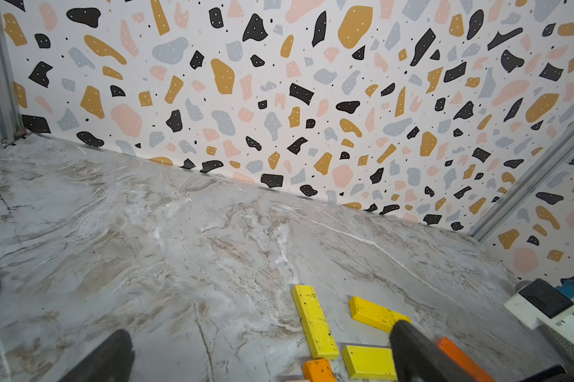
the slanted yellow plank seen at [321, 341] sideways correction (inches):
3 to the right
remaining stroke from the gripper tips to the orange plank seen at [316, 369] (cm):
10
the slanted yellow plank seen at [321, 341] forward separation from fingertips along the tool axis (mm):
129
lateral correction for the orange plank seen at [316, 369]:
right
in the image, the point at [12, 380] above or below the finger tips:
below
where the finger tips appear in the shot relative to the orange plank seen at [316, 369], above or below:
above
